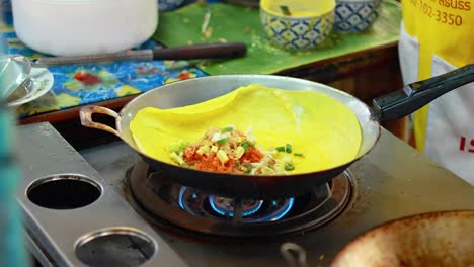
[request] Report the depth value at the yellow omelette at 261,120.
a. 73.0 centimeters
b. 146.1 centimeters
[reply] b
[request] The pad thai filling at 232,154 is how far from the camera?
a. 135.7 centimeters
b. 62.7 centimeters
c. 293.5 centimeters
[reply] a
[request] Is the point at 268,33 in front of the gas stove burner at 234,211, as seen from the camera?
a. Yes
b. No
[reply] b
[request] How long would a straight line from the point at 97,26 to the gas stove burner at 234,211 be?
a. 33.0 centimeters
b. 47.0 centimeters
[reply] b
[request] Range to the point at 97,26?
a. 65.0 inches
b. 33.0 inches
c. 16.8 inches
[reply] a
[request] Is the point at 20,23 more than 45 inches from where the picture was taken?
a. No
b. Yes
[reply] b
